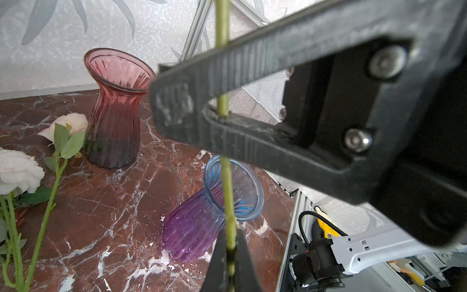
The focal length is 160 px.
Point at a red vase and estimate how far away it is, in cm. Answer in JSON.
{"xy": [122, 75], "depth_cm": 29.6}
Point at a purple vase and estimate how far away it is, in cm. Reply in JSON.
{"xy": [193, 224], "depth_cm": 27.3}
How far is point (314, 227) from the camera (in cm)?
59.7
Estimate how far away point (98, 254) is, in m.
0.278
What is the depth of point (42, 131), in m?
0.326
